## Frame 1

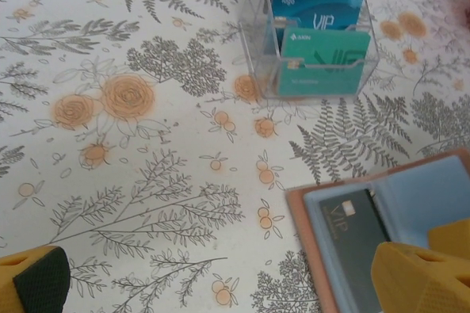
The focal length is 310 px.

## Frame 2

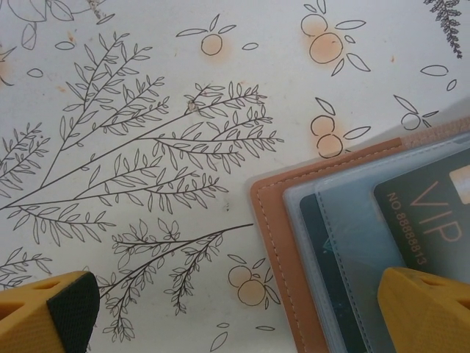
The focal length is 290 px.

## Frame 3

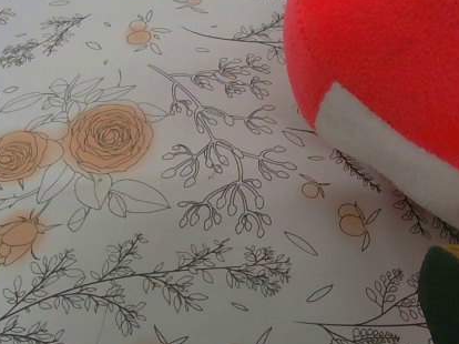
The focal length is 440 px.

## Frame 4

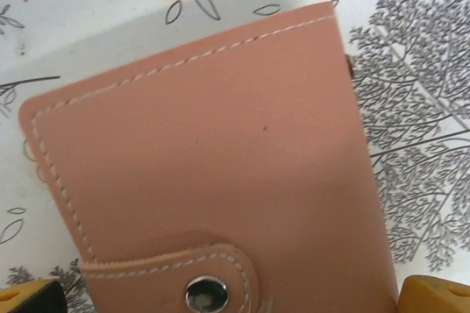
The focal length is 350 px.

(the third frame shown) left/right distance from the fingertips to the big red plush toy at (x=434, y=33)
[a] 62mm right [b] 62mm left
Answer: [a] 62mm right
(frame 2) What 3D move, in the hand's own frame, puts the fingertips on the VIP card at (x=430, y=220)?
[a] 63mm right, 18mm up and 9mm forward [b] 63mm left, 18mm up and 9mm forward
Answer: [a] 63mm right, 18mm up and 9mm forward
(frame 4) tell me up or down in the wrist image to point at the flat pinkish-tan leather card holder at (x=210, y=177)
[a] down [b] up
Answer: [b] up
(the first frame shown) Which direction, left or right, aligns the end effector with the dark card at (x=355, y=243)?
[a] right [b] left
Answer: [a] right
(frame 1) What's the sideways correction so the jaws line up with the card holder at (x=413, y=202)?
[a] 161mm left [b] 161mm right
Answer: [b] 161mm right
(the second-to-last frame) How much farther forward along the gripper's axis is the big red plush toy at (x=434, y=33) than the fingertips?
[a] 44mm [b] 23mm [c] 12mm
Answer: [a] 44mm
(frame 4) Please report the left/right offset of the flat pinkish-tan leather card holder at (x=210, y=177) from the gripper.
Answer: 5mm left
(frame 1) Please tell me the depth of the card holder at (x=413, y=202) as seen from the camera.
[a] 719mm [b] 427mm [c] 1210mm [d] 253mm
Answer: [d] 253mm
